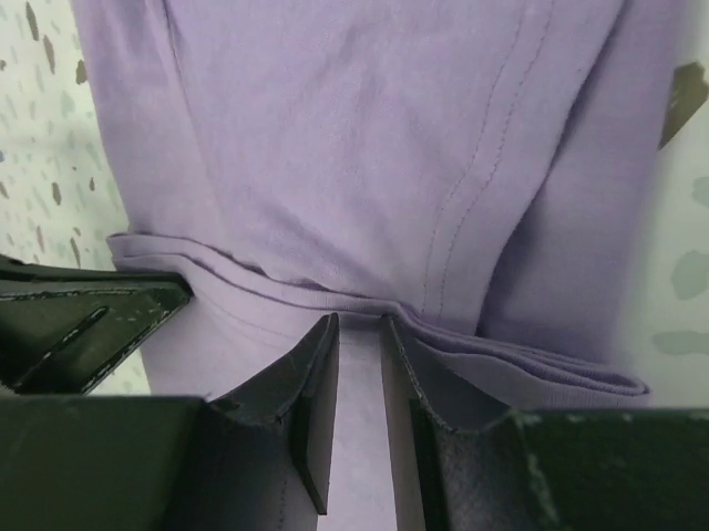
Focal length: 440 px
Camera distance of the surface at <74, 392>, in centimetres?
Depth: 20.5 cm.

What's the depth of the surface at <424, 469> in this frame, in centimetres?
Close to 6.9 cm.

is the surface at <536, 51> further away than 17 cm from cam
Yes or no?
no

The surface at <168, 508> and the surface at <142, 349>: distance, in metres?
About 0.248 m, straight-line.

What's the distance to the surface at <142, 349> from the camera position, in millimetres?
254 mm or so.

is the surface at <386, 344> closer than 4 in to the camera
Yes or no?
no

